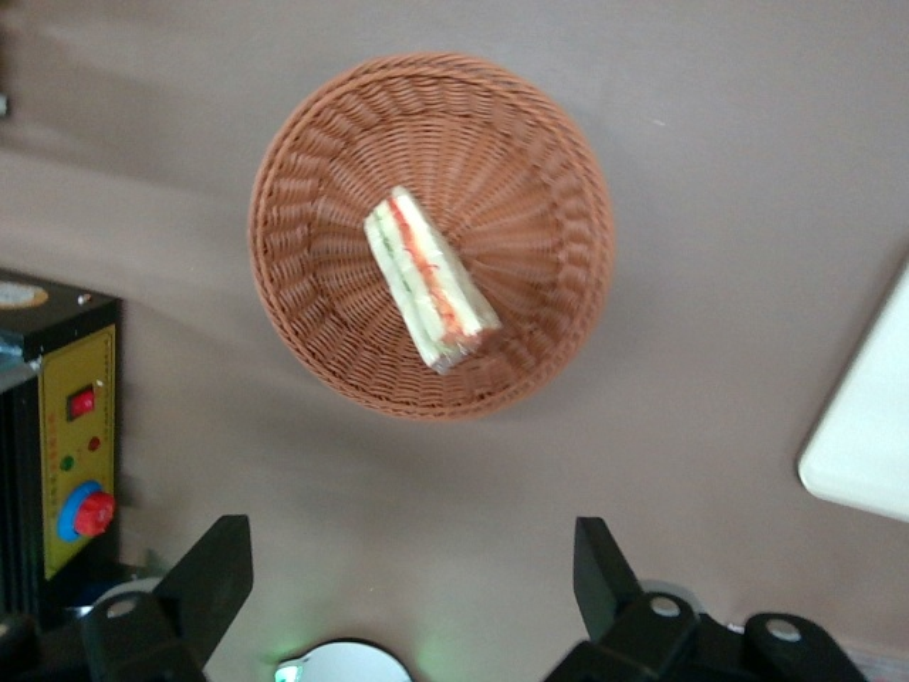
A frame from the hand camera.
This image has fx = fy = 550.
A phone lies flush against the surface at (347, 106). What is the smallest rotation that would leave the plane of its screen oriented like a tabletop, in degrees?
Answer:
56
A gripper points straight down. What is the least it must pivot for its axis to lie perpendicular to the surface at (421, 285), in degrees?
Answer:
42
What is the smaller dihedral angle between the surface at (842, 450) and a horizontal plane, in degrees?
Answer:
1
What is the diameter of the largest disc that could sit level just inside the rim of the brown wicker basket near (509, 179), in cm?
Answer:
28
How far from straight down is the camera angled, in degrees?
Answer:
19
